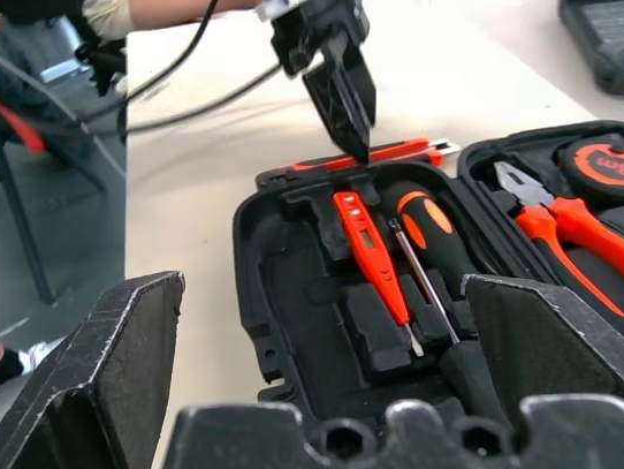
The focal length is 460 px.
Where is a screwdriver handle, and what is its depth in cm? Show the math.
Pixel: (431, 229)
Edge pixels: (415, 247), (450, 222)
Apparent size = √((450 - 415)² + (247 - 222)²) = 43 px
Real size ≈ 2.4 cm
Depth = focal length · real size / apparent size = 460 · 2.4 / 43 = 25.7 cm
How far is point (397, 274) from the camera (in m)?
0.26
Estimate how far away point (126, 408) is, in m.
0.07
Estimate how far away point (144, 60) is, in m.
0.55
